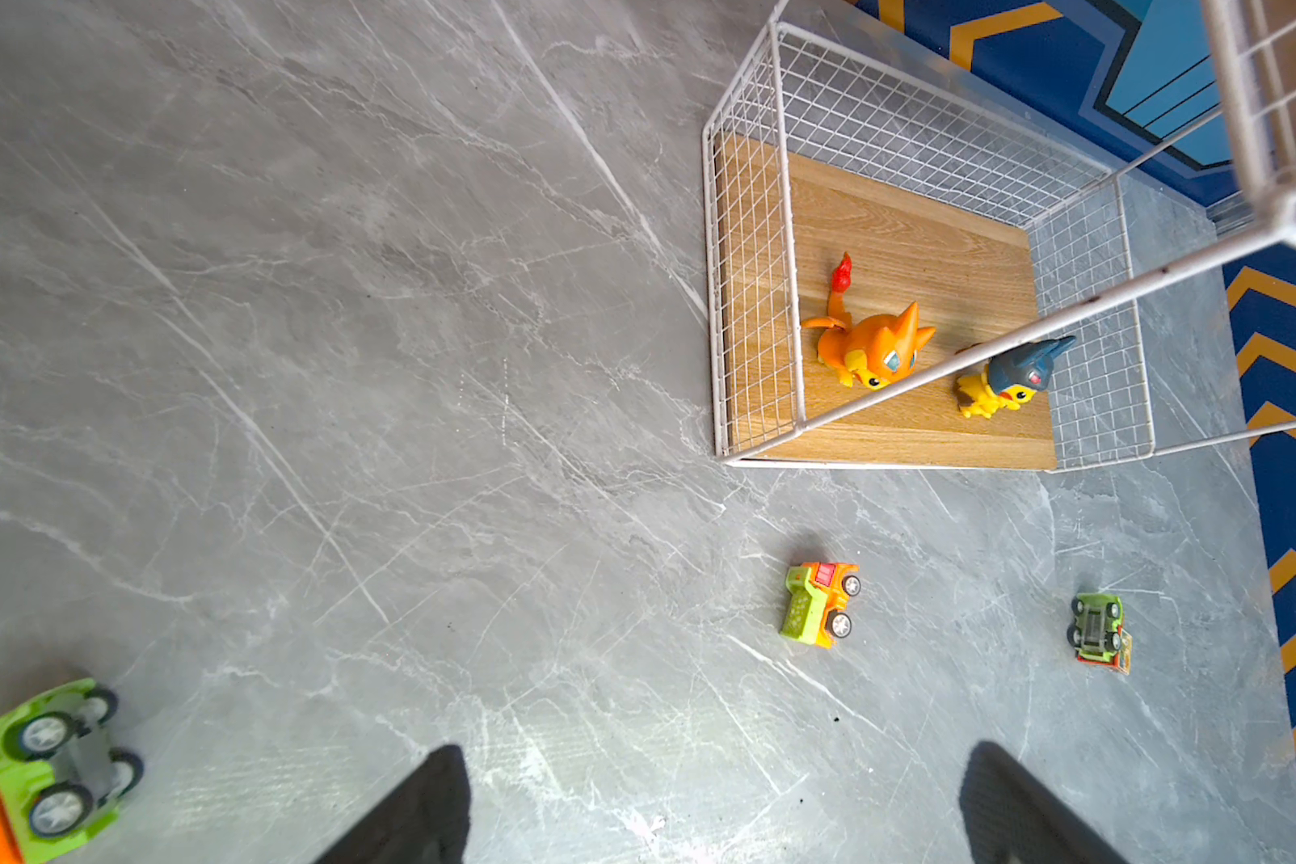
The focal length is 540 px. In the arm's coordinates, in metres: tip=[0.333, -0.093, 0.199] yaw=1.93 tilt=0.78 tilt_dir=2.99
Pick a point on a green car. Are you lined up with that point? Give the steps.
Green car: pixel (1098, 638)
Spot straight below the gripper: (543, 654)
Error right in the picture ≈ 0.407 m
Error up in the picture ≈ -0.010 m (as if seen from straight overhead; perspective puts the point's pixel above the landing spot)
Picture right, in the arm's axes = (cos(yaw), sin(yaw)) = (cos(1.93), sin(1.93)) = (-0.352, 0.936)
Picture up, in the arm's axes = (-sin(yaw), cos(yaw)) = (-0.936, -0.352)
Move = error right × picture right + error up × picture up = 0.407 × (-0.352, 0.936) + (-0.010) × (-0.936, -0.352) = (-0.134, 0.384) m
Goal = tip + move = (0.333, -0.093) + (-0.134, 0.384) = (0.199, 0.291) m
Distance to move = √((-0.134)² + 0.384²) = 0.407 m
Lined up (within 0.02 m)? 0.407 ≥ 0.02, so no
